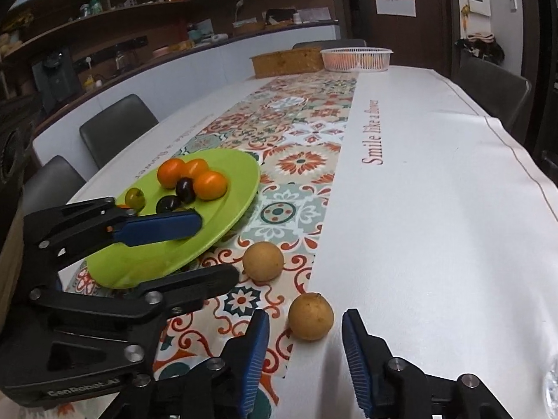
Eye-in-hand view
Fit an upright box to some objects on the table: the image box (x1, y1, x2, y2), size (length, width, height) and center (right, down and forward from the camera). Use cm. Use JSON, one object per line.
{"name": "round brown fruit", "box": [288, 293, 334, 341], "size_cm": [2.3, 2.3, 2.4], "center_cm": [1.7, 6.2, 13.1]}

